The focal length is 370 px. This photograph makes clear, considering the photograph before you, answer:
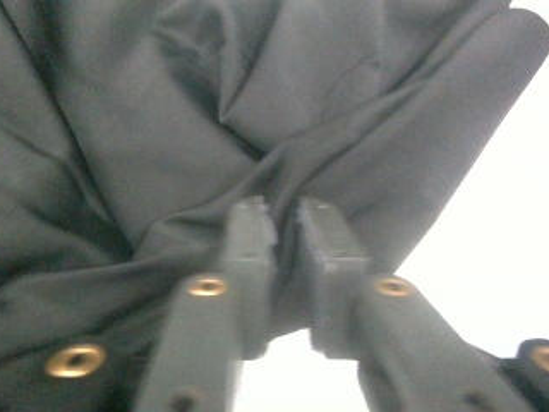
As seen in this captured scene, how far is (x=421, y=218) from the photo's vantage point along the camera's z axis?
0.12m

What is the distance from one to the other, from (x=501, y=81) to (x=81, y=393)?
16.5cm

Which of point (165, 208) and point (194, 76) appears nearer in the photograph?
point (165, 208)

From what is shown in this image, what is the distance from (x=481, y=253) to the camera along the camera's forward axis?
13.4 centimetres

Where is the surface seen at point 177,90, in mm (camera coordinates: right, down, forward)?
(-33, -40, 125)

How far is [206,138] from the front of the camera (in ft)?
0.39

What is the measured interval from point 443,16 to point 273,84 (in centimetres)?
7.8

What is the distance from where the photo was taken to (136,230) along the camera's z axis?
101mm

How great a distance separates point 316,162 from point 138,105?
0.200ft

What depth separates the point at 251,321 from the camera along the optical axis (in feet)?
0.24

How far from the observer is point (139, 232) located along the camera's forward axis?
100 mm

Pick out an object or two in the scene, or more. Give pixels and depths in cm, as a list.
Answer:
- cloth [95, 155]: 10.7 cm

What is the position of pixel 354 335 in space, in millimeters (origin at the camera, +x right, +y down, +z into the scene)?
(15, 25, 72)

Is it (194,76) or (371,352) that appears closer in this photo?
(371,352)

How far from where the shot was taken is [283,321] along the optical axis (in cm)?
9.1

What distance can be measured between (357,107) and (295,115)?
0.02 meters

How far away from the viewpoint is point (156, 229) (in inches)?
3.79

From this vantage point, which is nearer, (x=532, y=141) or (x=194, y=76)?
(x=194, y=76)
